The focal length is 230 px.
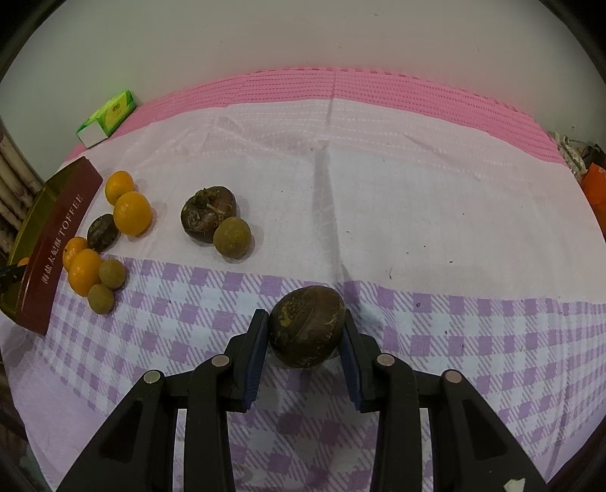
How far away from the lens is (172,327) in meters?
0.130

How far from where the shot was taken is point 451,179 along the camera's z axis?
172 millimetres

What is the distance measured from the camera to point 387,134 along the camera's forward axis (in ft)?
0.673

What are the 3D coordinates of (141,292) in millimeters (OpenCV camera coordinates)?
(-120, 26, 143)

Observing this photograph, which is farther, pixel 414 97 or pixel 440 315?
pixel 414 97

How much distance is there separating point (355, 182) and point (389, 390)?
0.494ft

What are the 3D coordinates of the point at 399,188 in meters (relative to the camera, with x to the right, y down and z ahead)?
(0.079, -0.055, 0.169)

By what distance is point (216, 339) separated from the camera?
12.6 centimetres

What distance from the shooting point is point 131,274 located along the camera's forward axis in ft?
0.496

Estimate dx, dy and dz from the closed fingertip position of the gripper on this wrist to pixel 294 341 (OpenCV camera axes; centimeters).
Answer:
(-0.4, 0.0, -3.2)

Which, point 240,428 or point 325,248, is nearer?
point 240,428

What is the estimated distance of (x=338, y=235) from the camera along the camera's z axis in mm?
150

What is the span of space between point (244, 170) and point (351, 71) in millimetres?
297

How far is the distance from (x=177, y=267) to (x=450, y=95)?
45.5cm

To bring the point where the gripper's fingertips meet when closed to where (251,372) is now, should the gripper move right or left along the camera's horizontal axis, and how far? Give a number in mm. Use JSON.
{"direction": "left", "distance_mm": 19}

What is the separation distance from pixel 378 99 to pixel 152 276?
327 millimetres

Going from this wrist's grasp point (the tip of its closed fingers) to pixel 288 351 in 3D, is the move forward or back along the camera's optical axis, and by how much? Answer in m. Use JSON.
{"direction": "back", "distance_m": 0.030}

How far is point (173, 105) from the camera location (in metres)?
0.311

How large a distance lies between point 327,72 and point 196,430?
0.446 meters

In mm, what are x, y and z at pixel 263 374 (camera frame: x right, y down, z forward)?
(-21, 64, 115)

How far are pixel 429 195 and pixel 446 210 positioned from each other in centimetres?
1.9

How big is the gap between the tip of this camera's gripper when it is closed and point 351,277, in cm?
3.8

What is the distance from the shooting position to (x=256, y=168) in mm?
190

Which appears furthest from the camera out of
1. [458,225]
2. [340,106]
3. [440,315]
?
[340,106]

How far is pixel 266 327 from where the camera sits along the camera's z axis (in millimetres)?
108

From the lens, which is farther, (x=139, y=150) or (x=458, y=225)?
(x=139, y=150)

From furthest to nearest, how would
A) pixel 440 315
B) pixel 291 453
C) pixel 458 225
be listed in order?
1. pixel 458 225
2. pixel 440 315
3. pixel 291 453
